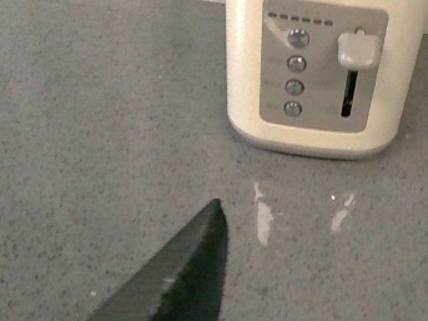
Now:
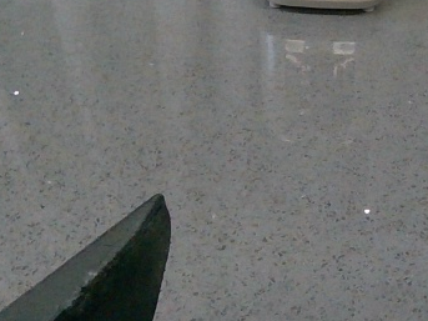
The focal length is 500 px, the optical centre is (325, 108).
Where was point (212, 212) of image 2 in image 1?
out of view
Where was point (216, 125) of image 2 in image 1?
out of view
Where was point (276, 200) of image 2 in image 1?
out of view
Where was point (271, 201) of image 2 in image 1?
out of view
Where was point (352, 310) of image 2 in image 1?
out of view
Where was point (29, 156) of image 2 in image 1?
out of view
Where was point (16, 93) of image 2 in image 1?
out of view
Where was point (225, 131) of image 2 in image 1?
out of view
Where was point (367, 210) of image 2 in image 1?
out of view
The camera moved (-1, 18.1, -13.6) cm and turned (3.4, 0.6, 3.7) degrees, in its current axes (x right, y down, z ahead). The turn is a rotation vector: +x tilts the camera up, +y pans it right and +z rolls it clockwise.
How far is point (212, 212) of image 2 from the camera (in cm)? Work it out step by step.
Match in image 1: out of view, so can't triangulate
Depth ≈ 30.1 cm
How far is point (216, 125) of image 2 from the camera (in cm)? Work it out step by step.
Match in image 1: out of view, so can't triangulate
Depth ≈ 38.2 cm
